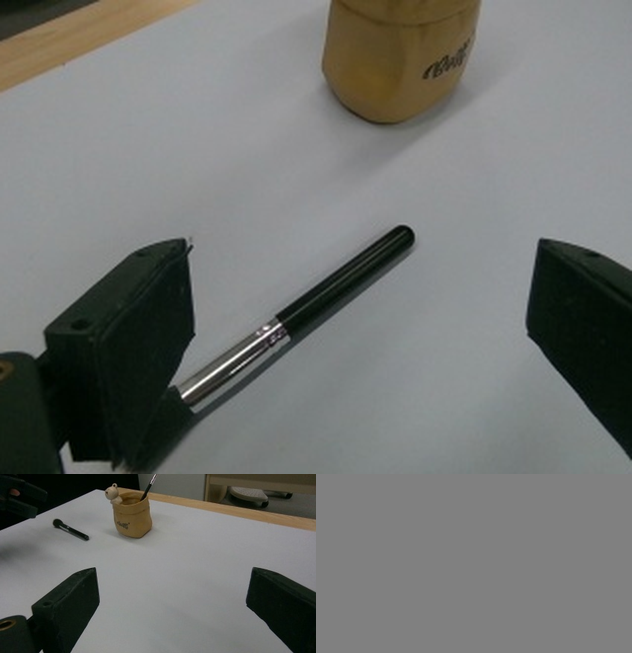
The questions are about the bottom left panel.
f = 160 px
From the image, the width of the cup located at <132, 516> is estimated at 7.3 cm.
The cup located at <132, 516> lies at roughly 32.3 cm from the camera.
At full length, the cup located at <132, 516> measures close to 10.5 cm.
